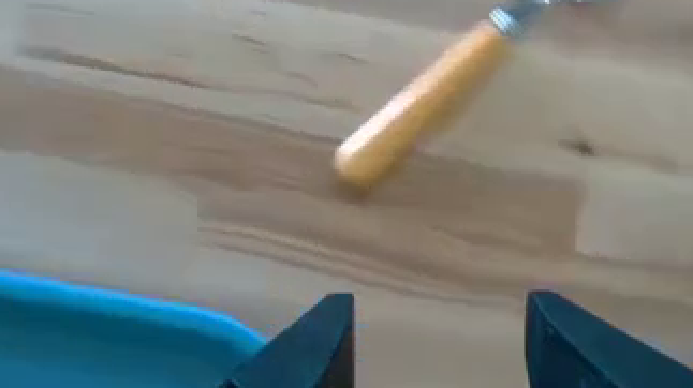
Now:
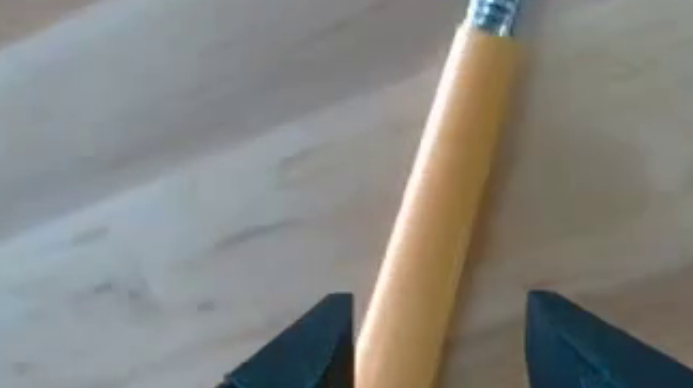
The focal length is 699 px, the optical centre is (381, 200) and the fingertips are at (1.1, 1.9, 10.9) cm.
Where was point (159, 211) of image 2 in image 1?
[306, 22]
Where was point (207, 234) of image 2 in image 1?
[322, 46]
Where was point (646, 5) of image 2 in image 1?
[559, 62]
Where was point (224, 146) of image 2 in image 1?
[354, 12]
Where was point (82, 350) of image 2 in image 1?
[221, 63]
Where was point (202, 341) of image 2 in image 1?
[287, 91]
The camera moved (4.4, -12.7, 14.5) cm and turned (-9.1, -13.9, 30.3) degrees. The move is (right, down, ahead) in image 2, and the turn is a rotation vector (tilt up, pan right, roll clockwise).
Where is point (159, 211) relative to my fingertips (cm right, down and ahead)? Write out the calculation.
Same point in image 1: (306, 22)
Lens distortion: small
With the camera's turn undone = (306, 22) rotated by (9.1, 13.9, -30.3) degrees = (357, -73)
Disparity in y = -73 - 211 = -284 px
Pixels from centre = -73 - 200 = -273 px
Depth = (focal length × move down - pixels from centre × move ahead) / disparity = (699 × (-12.7) - (-273) × 14.5) / (-284) = (-8877.3 - (-3958.5)) / (-284) = -4918.8 / (-284) = 17.3 cm
Right of the camera = (x - centre x) × depth / focal length = (159 - 381) × 17.3 / 699 = -5.5 cm
Down from the camera = (y - centre y) × depth / focal length = (211 - 200) × 17.3 / 699 = 0.3 cm
From the fingertips = (right, down, depth) - fingertips = (-5.5, 0.3, 17.3) - (1.1, 1.9, 10.9) = (-6.6, -1.6, 6.4) cm
Would the fingertips close on that exact spot? no
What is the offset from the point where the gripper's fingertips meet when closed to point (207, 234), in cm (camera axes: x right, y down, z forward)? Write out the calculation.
Same point in image 1: (322, 46)
Lens distortion: small
With the camera's turn undone = (322, 46) rotated by (9.1, 13.9, -30.3) degrees = (383, -61)
Disparity in y = -61 - 234 = -295 px
Pixels from centre = -61 - 200 = -261 px
Depth = (focal length × move down - pixels from centre × move ahead) / disparity = (699 × (-12.7) - (-261) × 14.5) / (-295) = (-8877.3 - (-3784.5)) / (-295) = -5092.8 / (-295) = 17.3 cm
Right of the camera = (x - centre x) × depth / focal length = (207 - 381) × 17.3 / 699 = -4.3 cm
Down from the camera = (y - centre y) × depth / focal length = (234 - 200) × 17.3 / 699 = 0.8 cm
From the fingertips = (right, down, depth) - fingertips = (-4.3, 0.8, 17.3) - (1.1, 1.9, 10.9) = (-5.4, -1.1, 6.4) cm
Would the fingertips close on that exact spot? no
